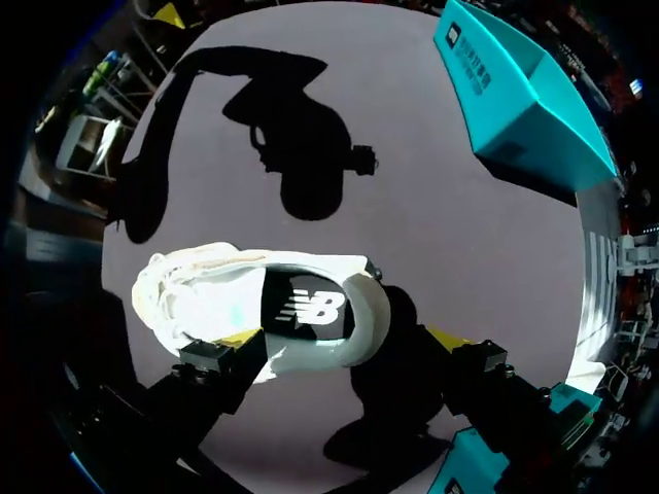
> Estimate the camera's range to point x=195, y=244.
22.3 centimetres
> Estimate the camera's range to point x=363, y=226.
23.0 centimetres
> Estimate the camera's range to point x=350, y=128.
24.2 centimetres
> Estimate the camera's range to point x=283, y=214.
22.9 centimetres
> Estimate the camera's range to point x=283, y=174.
23.4 centimetres
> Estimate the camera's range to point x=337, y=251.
22.7 centimetres
